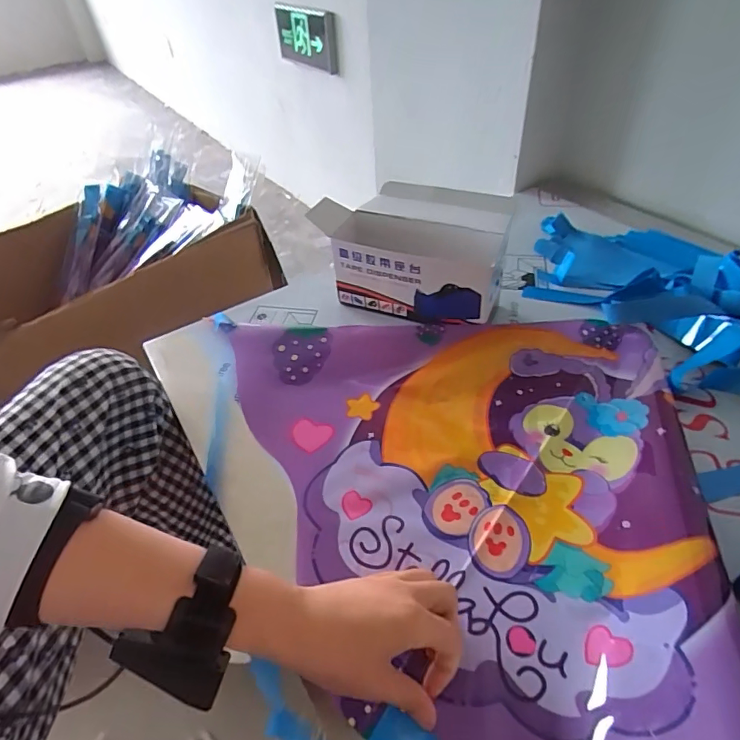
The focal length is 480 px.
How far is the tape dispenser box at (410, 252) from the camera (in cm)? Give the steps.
Edges: (306, 216), (506, 244)
Actual span ≈ 27.6 cm
Apparent span = √((506 - 306)² + (244 - 216)²) = 202 px
Distance from the camera = focal length · actual span / apparent span = 480 · 27.6 / 202 = 65.6 cm
